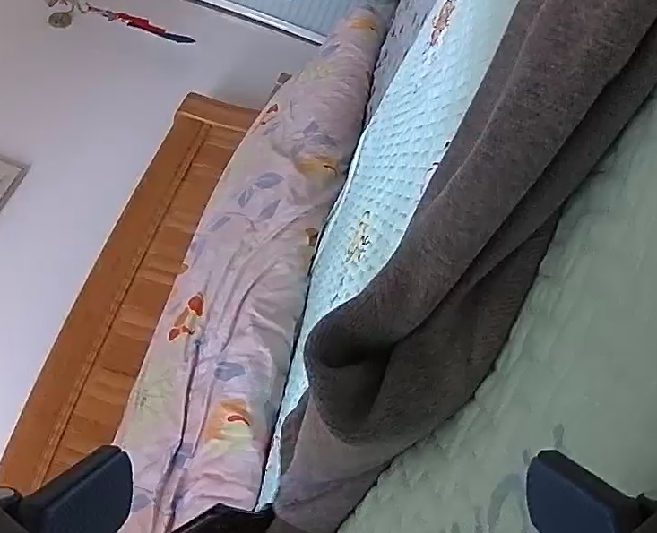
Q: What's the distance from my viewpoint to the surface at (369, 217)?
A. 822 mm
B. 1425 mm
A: A. 822 mm
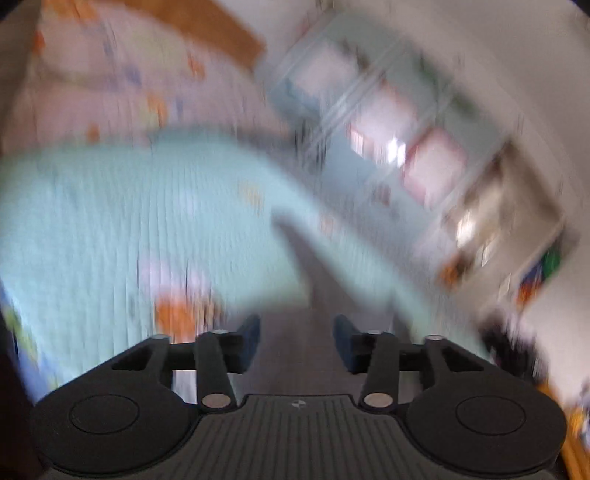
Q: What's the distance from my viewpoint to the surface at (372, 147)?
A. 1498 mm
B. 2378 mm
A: B. 2378 mm
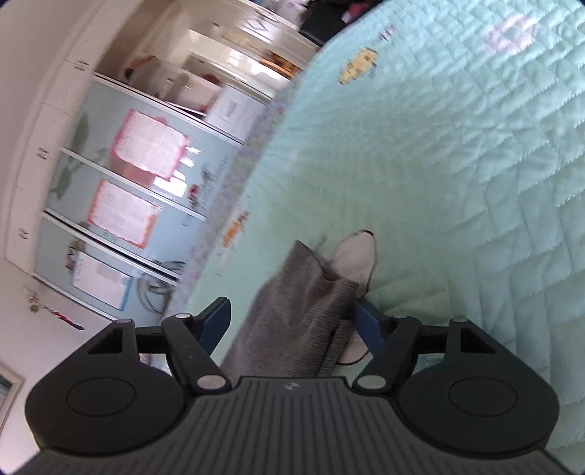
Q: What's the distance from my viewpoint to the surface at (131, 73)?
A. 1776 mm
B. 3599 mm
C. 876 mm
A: A. 1776 mm
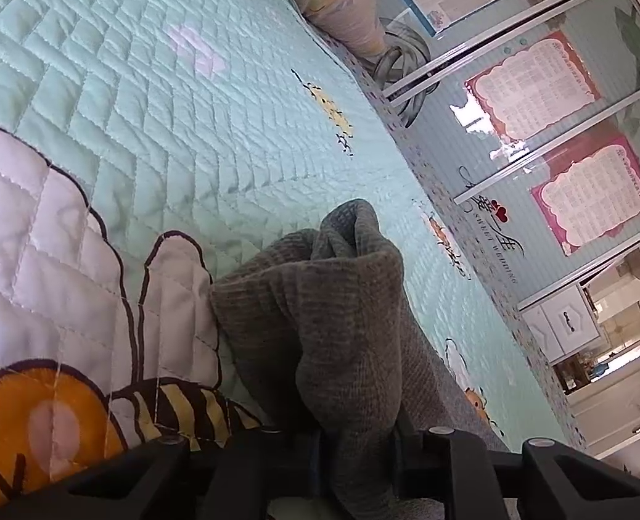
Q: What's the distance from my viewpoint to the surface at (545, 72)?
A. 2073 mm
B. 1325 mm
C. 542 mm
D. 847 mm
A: A. 2073 mm
